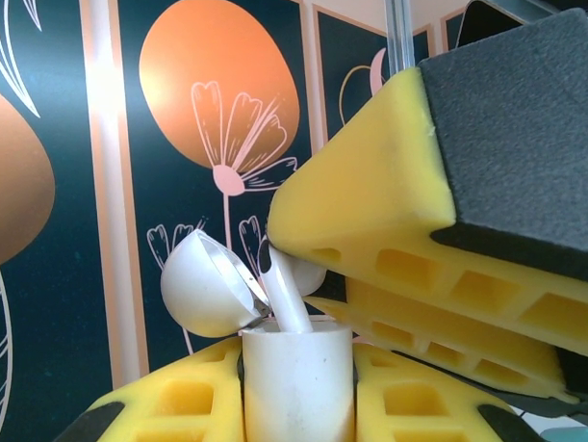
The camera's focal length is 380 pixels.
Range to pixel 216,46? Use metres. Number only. 0.561
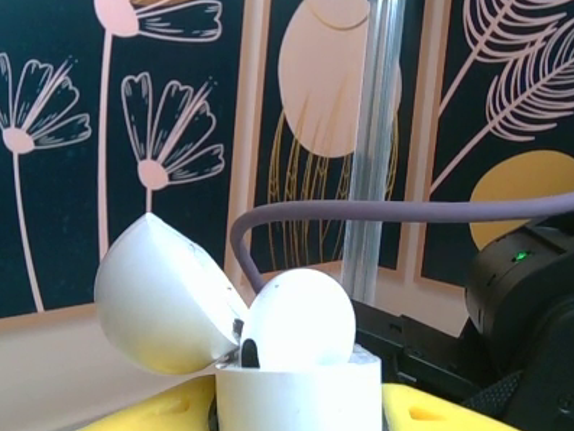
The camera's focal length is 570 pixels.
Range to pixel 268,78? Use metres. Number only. 0.734
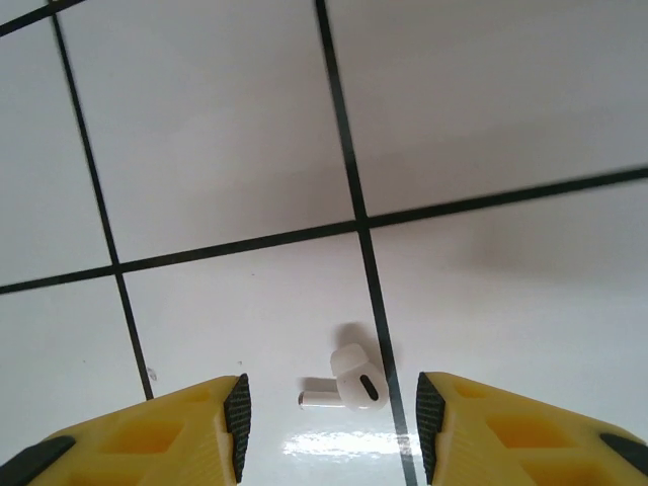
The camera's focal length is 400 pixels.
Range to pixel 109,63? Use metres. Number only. 0.145
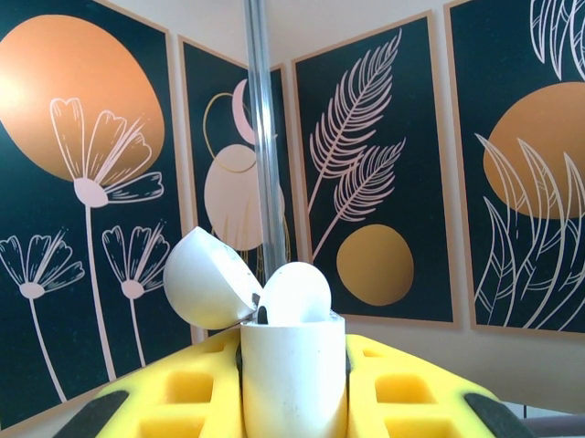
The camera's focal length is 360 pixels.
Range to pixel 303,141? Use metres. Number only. 0.875
